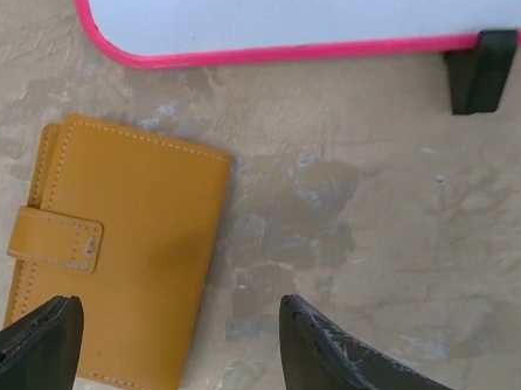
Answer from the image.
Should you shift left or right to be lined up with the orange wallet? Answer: left
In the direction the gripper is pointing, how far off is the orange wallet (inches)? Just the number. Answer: 2.1
